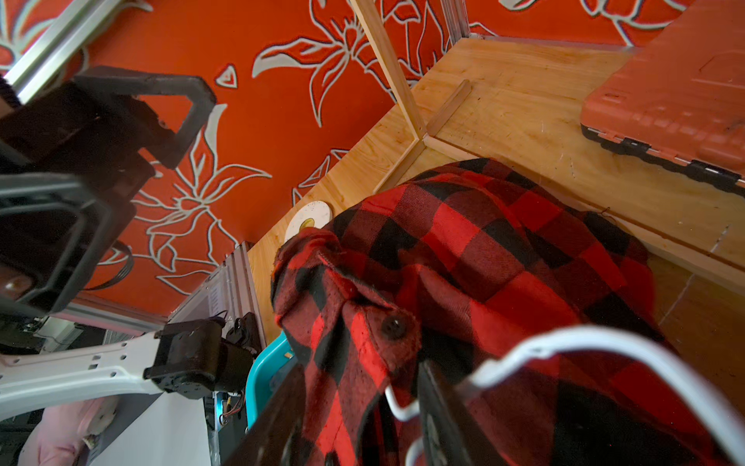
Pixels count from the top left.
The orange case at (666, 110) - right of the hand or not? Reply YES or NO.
YES
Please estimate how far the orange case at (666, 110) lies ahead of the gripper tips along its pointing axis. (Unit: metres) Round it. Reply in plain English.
The remaining forward travel before the fingers are even with the orange case at (666, 110) is 0.22 metres.
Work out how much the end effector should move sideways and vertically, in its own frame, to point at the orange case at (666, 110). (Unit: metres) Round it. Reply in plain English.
To line the gripper up with the orange case at (666, 110) in its own frame, it should move 0.30 metres right and 0.07 metres up.
